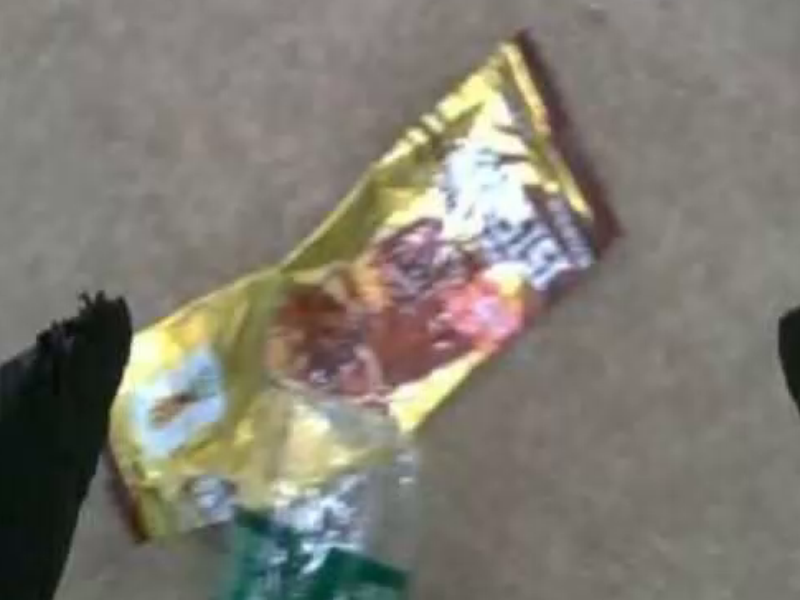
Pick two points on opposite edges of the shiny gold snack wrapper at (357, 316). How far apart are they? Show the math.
Real size ~ 19.5 cm
Opposite edges: (125, 499), (576, 144)
Apparent size = sqrt((576 - 125)**2 + (499 - 144)**2) = 574 px
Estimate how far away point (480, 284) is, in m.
0.314
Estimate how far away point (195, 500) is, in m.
0.271
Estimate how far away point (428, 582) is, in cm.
29.7
